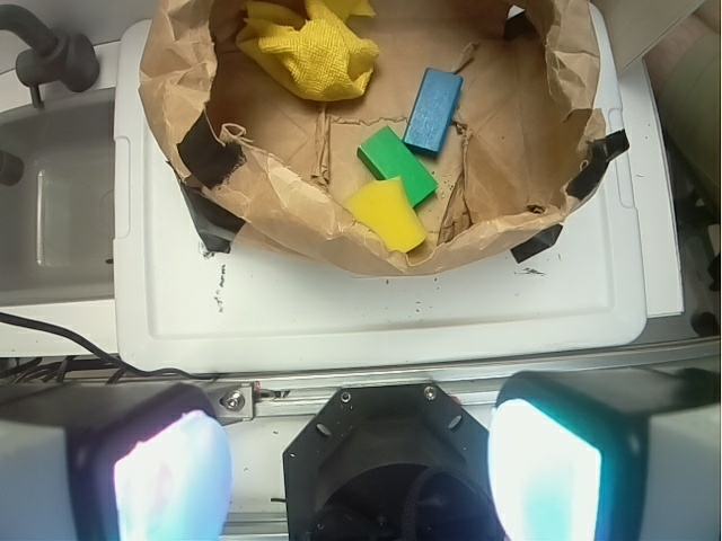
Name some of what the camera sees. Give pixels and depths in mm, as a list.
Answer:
- tray (372, 310): 290 mm
- sponge wedge (387, 213): 257 mm
- cloth (307, 46): 244 mm
- block (397, 162): 277 mm
- paper nest (283, 209): 179 mm

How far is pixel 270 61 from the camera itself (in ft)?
0.840

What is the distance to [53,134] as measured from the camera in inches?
12.08

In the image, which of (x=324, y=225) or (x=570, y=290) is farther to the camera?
(x=570, y=290)

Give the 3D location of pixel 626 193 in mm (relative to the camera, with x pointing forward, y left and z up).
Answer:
(291, -233, 68)

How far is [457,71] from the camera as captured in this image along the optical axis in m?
0.289

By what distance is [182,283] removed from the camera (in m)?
0.293

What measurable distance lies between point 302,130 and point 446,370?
219mm

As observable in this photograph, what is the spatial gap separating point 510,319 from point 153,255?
287mm

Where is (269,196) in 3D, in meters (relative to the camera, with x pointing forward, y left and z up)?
(0.181, 0.036, 0.038)

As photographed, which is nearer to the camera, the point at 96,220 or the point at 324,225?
the point at 324,225

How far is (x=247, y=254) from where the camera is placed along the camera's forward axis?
0.293 m

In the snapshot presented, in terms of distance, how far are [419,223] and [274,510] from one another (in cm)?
24.6

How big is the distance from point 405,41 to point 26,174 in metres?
0.347

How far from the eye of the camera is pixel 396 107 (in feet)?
0.965

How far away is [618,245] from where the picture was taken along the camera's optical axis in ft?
0.950

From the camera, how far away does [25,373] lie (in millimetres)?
298
